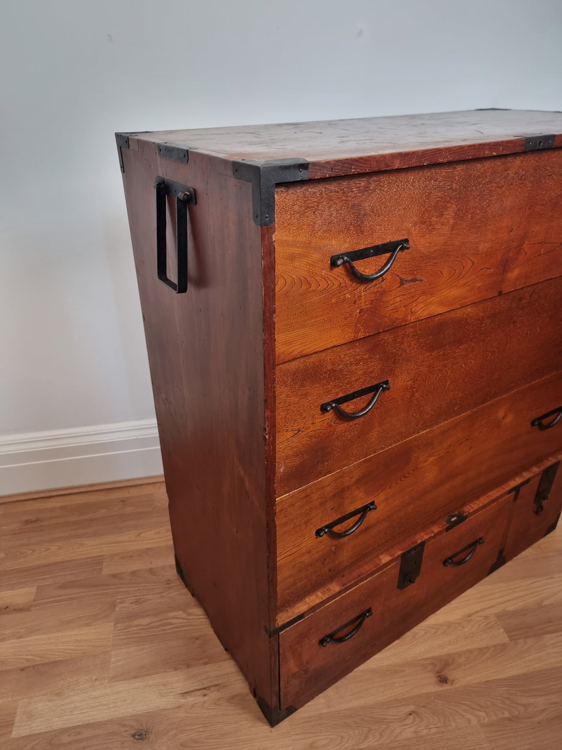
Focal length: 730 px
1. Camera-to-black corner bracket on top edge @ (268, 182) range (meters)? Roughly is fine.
1.0
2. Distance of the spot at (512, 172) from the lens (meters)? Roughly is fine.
1.2
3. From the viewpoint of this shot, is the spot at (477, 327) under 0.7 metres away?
no
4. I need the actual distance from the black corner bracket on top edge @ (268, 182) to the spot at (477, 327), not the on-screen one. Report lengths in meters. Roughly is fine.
0.6
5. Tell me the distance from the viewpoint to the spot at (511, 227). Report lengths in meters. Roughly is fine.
1.3
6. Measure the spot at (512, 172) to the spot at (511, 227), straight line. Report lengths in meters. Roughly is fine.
0.1
